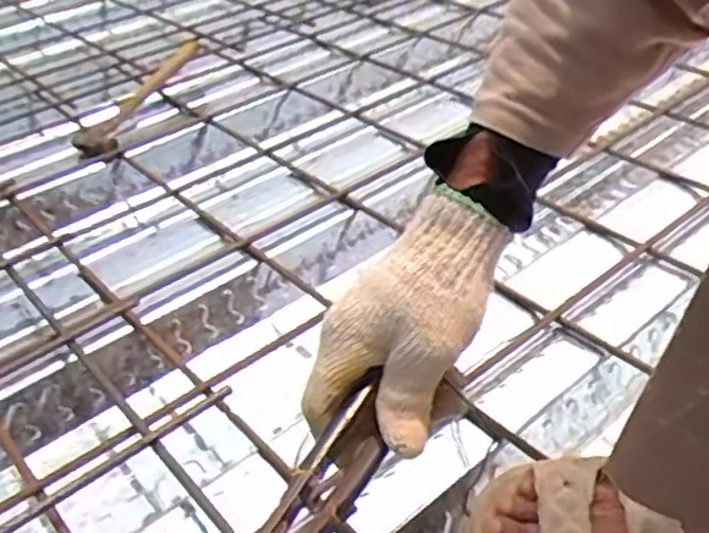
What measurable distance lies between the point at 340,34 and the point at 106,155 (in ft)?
1.686

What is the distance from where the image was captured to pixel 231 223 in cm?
87.7

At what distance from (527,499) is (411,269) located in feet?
0.632

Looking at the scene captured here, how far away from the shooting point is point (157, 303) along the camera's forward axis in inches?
29.79

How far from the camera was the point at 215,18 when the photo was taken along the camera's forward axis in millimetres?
1474

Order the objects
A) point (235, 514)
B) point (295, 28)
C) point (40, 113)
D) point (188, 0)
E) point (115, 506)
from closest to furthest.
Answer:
1. point (235, 514)
2. point (115, 506)
3. point (40, 113)
4. point (295, 28)
5. point (188, 0)

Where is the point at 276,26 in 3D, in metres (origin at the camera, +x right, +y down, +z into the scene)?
(-0.143, -0.444, 1.394)

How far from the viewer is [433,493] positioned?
1.857ft

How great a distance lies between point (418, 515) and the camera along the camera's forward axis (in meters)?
0.560

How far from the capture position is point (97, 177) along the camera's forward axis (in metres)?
1.028

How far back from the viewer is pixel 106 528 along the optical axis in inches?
24.52

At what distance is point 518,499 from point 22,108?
1032 millimetres

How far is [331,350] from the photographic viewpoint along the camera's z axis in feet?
1.333

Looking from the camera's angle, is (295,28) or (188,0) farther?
(188,0)

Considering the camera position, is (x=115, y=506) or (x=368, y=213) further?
(x=368, y=213)

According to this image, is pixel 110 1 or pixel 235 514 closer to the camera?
pixel 235 514

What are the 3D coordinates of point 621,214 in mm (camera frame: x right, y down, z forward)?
(306, -59, 863)

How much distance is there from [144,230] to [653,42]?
0.749 metres

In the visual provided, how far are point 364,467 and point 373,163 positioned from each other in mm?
598

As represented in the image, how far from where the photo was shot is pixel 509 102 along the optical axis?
407 mm

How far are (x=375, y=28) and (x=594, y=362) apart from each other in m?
0.893

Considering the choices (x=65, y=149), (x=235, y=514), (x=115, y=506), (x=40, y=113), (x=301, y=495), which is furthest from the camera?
(x=40, y=113)

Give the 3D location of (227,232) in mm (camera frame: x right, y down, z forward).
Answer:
(-144, -38, 857)
